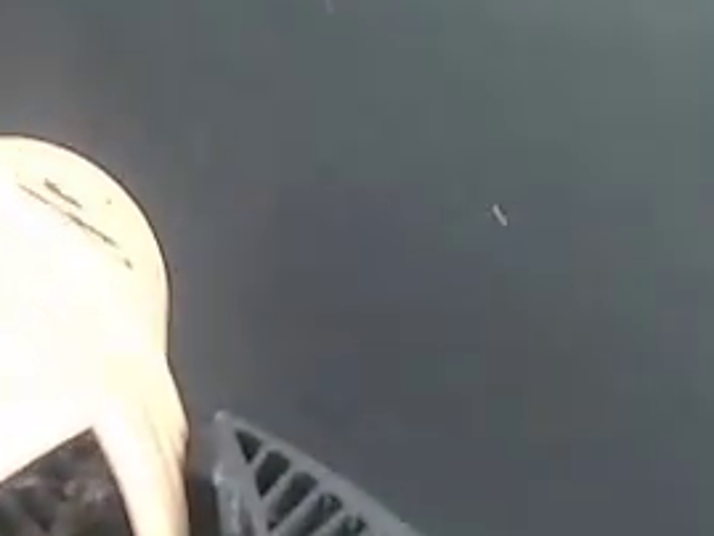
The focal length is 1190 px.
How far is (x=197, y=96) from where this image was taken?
0.414 metres

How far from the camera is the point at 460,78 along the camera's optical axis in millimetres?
446

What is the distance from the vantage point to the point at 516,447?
0.383 m

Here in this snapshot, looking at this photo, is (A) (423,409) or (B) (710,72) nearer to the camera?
(A) (423,409)

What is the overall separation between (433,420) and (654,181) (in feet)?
0.437

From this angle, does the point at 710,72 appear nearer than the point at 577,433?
No

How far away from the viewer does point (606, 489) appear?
0.383 metres

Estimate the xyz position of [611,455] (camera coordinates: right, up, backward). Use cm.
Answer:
(8.2, -6.0, -38.9)

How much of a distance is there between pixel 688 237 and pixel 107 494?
0.353 meters

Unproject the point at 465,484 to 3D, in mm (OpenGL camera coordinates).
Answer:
(34, -67, -373)

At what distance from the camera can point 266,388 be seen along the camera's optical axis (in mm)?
371

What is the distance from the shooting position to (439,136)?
0.432 meters

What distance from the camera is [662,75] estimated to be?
47.1 cm

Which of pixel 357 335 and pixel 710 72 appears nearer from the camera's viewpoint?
pixel 357 335

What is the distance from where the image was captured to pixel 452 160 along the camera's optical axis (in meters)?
0.428

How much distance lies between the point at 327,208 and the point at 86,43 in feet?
0.335

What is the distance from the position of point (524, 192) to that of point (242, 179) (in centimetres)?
10.1

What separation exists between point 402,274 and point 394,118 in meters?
0.063

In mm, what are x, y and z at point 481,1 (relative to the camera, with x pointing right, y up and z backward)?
(48, 103, -466)

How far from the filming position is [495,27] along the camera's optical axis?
461 mm

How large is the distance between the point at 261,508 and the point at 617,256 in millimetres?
328
